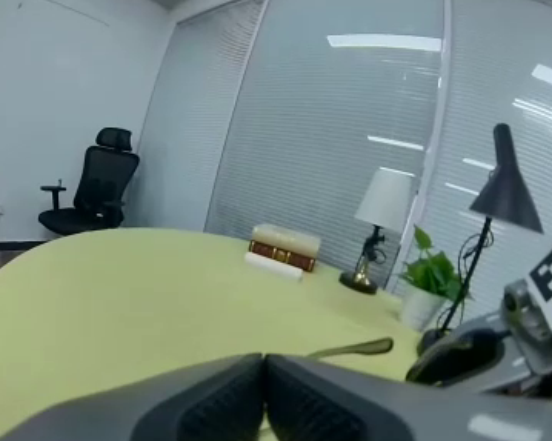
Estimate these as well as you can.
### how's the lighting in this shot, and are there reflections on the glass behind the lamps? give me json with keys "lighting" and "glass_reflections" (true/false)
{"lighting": "fairly bright, cool indoor light", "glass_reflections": true}

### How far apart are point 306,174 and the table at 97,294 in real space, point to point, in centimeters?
approximately 98.0cm

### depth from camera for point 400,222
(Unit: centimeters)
approximately 65.1cm

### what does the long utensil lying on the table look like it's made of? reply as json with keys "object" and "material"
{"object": "spoon-like utensil", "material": "looks like metal, with a dull gold tone"}

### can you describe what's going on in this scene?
it's an indoor office-like room seen from just behind a dark gripper, looking across a yellow-green tabletop. on the table there's a spoon-like utensil, a small stack of book-like items, a white-shaded lamp, a potted plant and a dark desk lamp. a black office chair sits by the wall on the left, and there are big glass panels with blinds at the back.

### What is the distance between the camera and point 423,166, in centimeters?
approximately 85.7cm

